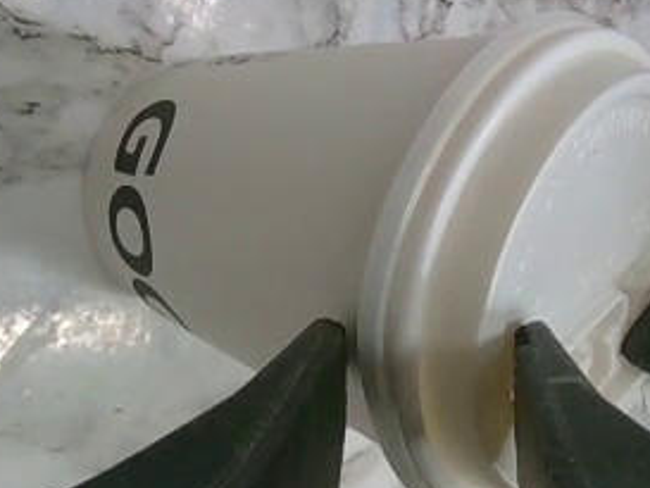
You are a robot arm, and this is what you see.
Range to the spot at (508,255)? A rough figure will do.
Roughly 0.13 m.
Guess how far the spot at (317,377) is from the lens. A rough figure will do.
Roughly 0.12 m.
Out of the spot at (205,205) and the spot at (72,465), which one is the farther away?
The spot at (72,465).
